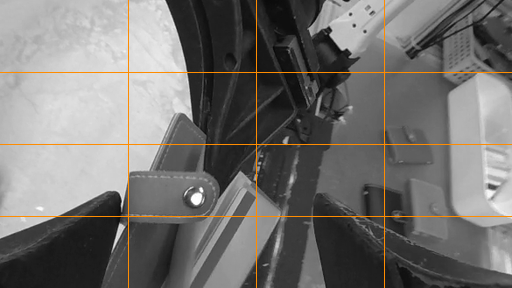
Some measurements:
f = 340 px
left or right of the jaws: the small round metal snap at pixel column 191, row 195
left
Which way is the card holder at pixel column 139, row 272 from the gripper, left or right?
left
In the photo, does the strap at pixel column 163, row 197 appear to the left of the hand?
Yep
